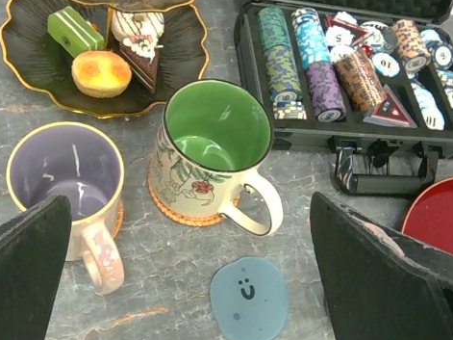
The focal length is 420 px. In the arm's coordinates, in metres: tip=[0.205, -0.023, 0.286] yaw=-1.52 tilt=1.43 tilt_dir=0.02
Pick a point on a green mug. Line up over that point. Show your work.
Green mug: at (213, 136)
Spot straight below the gripper: (129, 325)
Offset right in the picture ≈ 0.079 m
Offset up in the picture ≈ 0.193 m
Picture right, in the arm's axes = (cos(yaw), sin(yaw)) = (cos(-1.52), sin(-1.52)) = (0.051, -0.999)
Picture up, in the arm's axes = (-sin(yaw), cos(yaw)) = (0.999, 0.051)
Move = offset right * picture right + offset up * picture up = 0.079 * (0.051, -0.999) + 0.193 * (0.999, 0.051) = (0.197, -0.069) m
Target = tip + move = (0.205, -0.023) + (0.197, -0.069) = (0.402, -0.092) m
Distance to move = sqrt(0.197^2 + (-0.069)^2) = 0.209 m
Lined up before moving (within 0.02 m)? 0.209 >= 0.02, so no
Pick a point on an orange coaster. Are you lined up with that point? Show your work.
Orange coaster: at (191, 222)
Spot straight below the gripper: (129, 325)
Offset right in the picture ≈ 0.059 m
Offset up in the picture ≈ 0.103 m
Picture right, in the arm's axes = (cos(yaw), sin(yaw)) = (cos(-1.52), sin(-1.52)) = (0.051, -0.999)
Picture up, in the arm's axes = (-sin(yaw), cos(yaw)) = (0.999, 0.051)
Move = offset right * picture right + offset up * picture up = 0.059 * (0.051, -0.999) + 0.103 * (0.999, 0.051) = (0.106, -0.054) m
Target = tip + move = (0.205, -0.023) + (0.106, -0.054) = (0.311, -0.077) m
Distance to move = sqrt(0.106^2 + (-0.054)^2) = 0.119 m
Lined up (within 0.02 m)? 0.119 >= 0.02, so no
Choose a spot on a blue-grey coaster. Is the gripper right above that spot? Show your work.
Blue-grey coaster: at (248, 284)
Spot straight below the gripper: (129, 325)
Offset right in the picture ≈ 0.119 m
Offset up in the picture ≈ 0.042 m
Picture right, in the arm's axes = (cos(yaw), sin(yaw)) = (cos(-1.52), sin(-1.52)) = (0.051, -0.999)
Picture up, in the arm's axes = (-sin(yaw), cos(yaw)) = (0.999, 0.051)
Move = offset right * picture right + offset up * picture up = 0.119 * (0.051, -0.999) + 0.042 * (0.999, 0.051) = (0.048, -0.117) m
Target = tip + move = (0.205, -0.023) + (0.048, -0.117) = (0.253, -0.140) m
Distance to move = sqrt(0.048^2 + (-0.117)^2) = 0.126 m
Lined up (within 0.02 m)? 0.126 >= 0.02, so no
